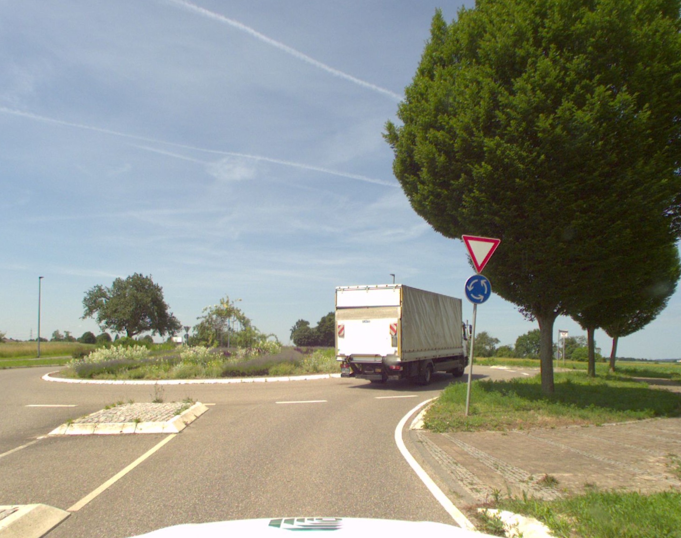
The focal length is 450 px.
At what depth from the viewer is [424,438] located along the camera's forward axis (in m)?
7.34

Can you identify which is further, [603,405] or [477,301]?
[603,405]

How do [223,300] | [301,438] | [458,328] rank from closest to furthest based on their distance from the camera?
[301,438] < [458,328] < [223,300]

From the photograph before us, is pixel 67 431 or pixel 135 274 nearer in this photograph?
pixel 67 431

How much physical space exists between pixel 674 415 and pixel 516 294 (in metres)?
4.03

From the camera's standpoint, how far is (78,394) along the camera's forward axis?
45.4 ft

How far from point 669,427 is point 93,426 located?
10.5m

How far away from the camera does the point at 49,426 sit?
26.5 feet

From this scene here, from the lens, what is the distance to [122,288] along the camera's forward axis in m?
66.8

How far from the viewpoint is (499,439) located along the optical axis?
7443 millimetres

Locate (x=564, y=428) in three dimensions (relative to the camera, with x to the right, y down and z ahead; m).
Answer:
(4.09, 2.92, 8.35)

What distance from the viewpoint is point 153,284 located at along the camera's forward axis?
67.5m

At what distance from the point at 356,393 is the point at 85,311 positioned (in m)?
62.0

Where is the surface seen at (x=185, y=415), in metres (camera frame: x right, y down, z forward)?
(-3.20, 2.95, 8.67)

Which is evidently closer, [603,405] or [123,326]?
[603,405]

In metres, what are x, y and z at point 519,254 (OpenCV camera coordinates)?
(3.86, -0.25, 10.46)

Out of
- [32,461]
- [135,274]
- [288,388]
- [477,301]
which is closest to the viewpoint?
[32,461]

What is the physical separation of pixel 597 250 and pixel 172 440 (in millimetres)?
9109

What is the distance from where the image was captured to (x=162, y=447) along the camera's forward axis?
6381mm

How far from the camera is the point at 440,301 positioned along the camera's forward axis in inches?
744

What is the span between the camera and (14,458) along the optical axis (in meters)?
5.66

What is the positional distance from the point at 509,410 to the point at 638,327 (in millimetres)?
19424

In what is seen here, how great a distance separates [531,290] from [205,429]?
316 inches
